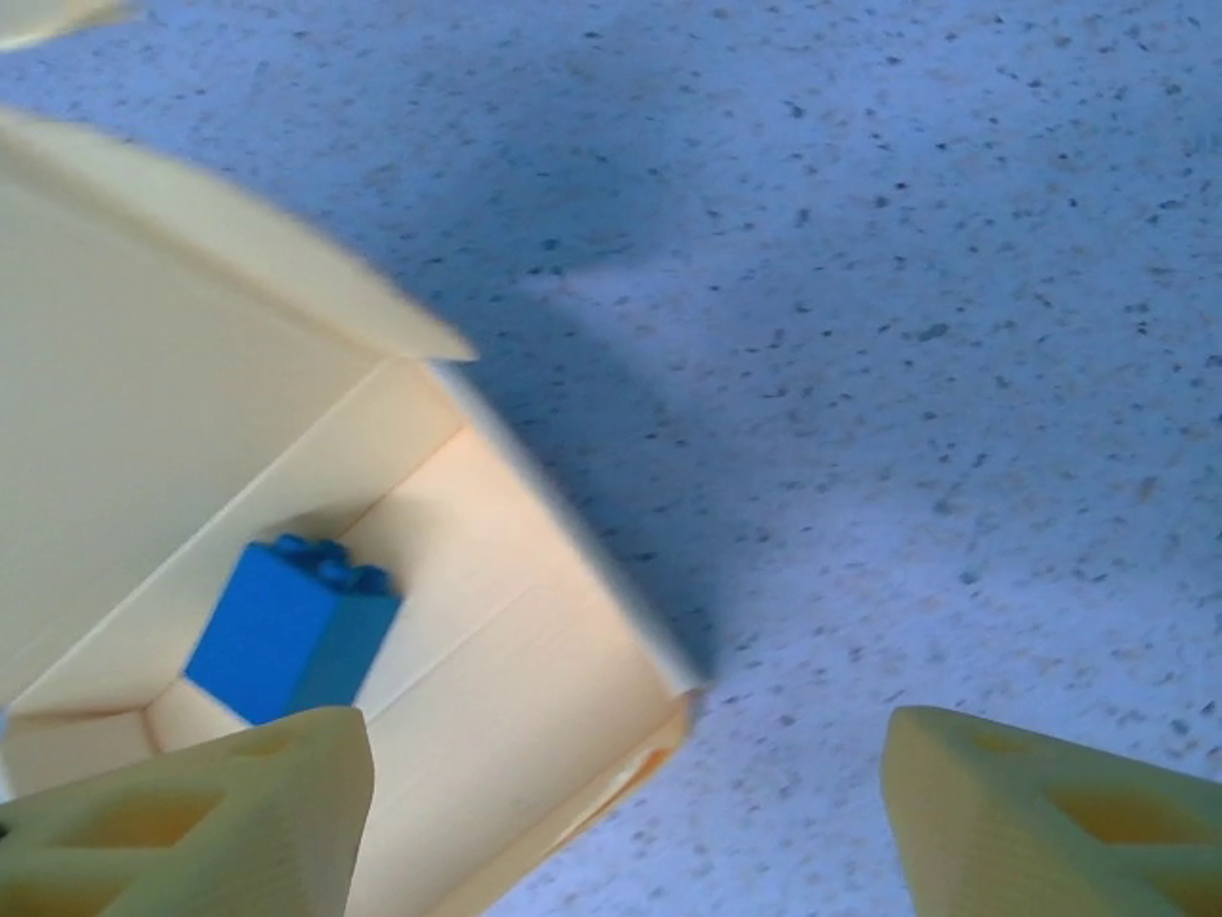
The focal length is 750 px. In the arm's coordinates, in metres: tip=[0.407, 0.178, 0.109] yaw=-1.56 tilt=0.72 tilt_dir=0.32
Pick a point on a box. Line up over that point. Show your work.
Box: at (218, 386)
Going straight down, the gripper lands at: (725, 689)
Gap right in the image ≈ -0.092 m
Gap up in the image ≈ 0.063 m
Image right, in the arm's axes = (cos(yaw), sin(yaw)) = (cos(-1.56), sin(-1.56)) = (0.011, -1.000)
Image up, in the arm's axes = (-sin(yaw), cos(yaw)) = (1.000, 0.011)
Move = gap right × image right + gap up × image up = -0.092 × (0.011, -1.000) + 0.063 × (1.000, 0.011) = (0.062, 0.093) m
Target = tip + move = (0.407, 0.178) + (0.062, 0.093) = (0.469, 0.271) m
Distance to move = √(0.062² + 0.093²) = 0.112 m
Lined up before the move (within 0.02 m)? 0.112 ≥ 0.02, so no
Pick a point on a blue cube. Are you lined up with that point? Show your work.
Blue cube: at (298, 625)
Going straight down, the gripper lands at: (725, 689)
Gap right in the image ≈ -0.100 m
Gap up in the image ≈ 0.016 m
Image right, in the arm's axes = (cos(yaw), sin(yaw)) = (cos(-1.56), sin(-1.56)) = (0.011, -1.000)
Image up, in the arm's axes = (-sin(yaw), cos(yaw)) = (1.000, 0.011)
Move = gap right × image right + gap up × image up = -0.100 × (0.011, -1.000) + 0.016 × (1.000, 0.011) = (0.015, 0.100) m
Target = tip + move = (0.407, 0.178) + (0.015, 0.100) = (0.422, 0.278) m
Distance to move = √(0.015² + 0.100²) = 0.101 m
Lined up (within 0.02 m)? 0.101 ≥ 0.02, so no
